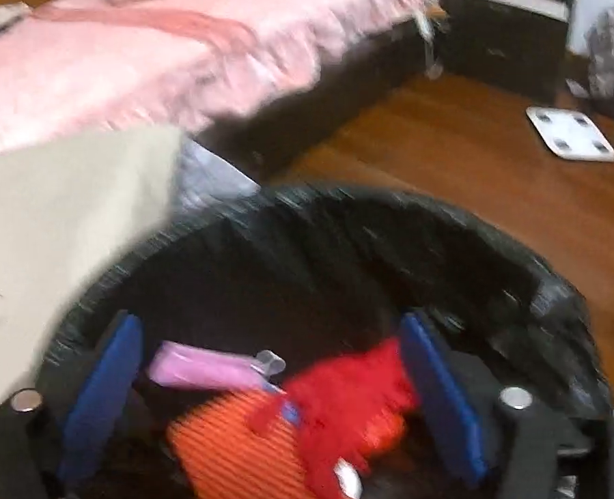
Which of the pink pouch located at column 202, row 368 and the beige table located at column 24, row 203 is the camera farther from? the beige table
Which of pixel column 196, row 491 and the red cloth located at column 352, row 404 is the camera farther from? the red cloth located at column 352, row 404
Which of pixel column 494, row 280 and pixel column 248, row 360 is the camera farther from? pixel column 248, row 360
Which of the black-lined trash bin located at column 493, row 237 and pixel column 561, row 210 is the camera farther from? pixel column 561, row 210
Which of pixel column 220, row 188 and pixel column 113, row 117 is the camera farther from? pixel column 113, row 117
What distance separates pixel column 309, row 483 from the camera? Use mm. 255 mm
